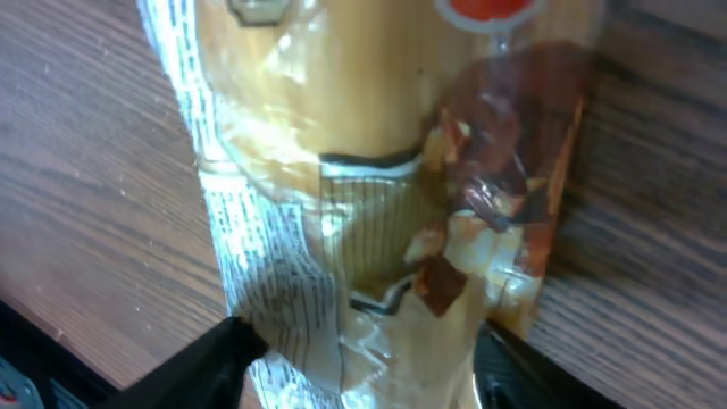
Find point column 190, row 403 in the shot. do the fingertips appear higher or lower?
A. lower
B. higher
B. higher
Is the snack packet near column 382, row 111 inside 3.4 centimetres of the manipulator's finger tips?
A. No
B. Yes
A. No
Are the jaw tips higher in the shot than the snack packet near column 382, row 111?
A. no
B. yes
A. no
